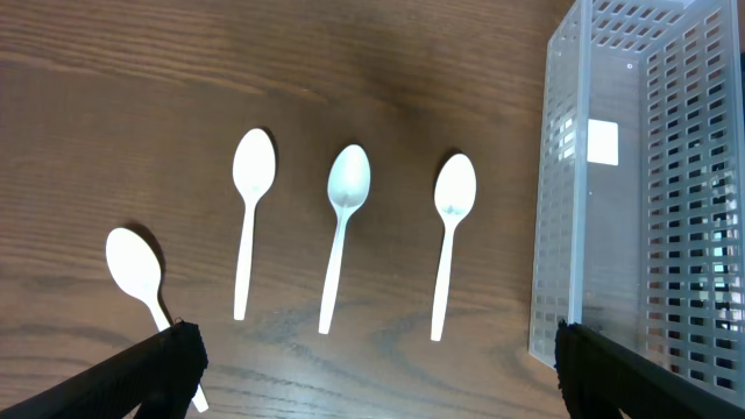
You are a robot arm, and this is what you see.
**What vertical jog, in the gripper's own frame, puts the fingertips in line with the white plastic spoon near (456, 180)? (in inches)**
Shift 2.2 inches down.

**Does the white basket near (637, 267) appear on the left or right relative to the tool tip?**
Going by the photo, right.

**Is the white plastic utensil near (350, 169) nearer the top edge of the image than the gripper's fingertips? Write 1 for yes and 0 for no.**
1.

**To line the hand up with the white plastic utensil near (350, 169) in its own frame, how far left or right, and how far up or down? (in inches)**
Go 0.9 inches left and 1.8 inches down.

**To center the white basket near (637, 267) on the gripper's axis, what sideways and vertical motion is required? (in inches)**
Shift 9.7 inches right and 5.2 inches down.

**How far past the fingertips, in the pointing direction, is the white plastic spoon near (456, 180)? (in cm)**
Roughly 25.2 centimetres ahead of the tips.

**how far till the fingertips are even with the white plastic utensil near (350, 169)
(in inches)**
I'd say 9.8 inches.

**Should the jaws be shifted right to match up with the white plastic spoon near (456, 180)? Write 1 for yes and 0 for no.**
1

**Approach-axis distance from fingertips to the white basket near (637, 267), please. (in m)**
0.224 metres forward.

